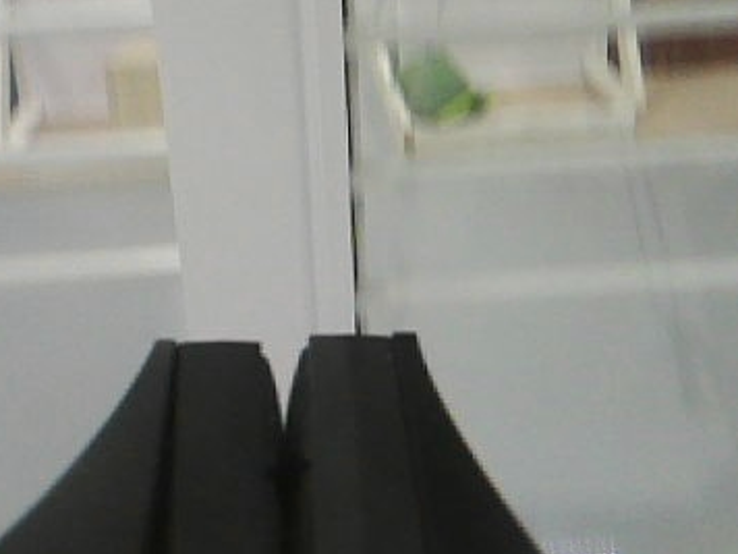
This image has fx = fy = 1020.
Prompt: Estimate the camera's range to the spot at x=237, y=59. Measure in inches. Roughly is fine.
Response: Approximately 16 in.

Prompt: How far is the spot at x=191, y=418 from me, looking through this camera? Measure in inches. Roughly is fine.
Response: Approximately 4 in.

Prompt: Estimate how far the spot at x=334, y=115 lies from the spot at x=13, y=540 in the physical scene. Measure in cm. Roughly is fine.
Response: Approximately 35 cm.

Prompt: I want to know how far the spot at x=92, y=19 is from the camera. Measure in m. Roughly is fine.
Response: Approximately 0.47 m.

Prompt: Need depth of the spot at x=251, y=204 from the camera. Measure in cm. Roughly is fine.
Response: Approximately 44 cm.

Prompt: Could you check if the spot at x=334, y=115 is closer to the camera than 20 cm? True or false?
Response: False.

